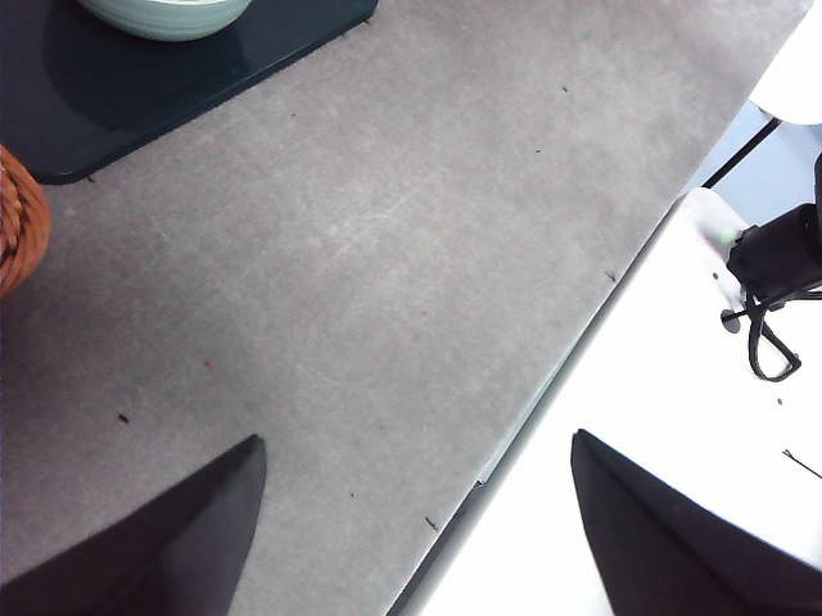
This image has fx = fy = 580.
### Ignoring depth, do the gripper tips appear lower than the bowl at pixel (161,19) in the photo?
Yes.

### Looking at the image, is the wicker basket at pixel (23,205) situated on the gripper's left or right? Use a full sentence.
Relative to the gripper, the wicker basket at pixel (23,205) is on the left.

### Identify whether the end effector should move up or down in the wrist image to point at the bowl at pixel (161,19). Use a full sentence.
To be aimed dead at the bowl at pixel (161,19), I should move in my camera view up.

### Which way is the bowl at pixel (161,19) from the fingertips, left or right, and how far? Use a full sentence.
Relative to the jaws, the side-to-side position of the bowl at pixel (161,19) is 12.9 cm to the left.

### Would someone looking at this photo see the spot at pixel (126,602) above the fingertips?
No.

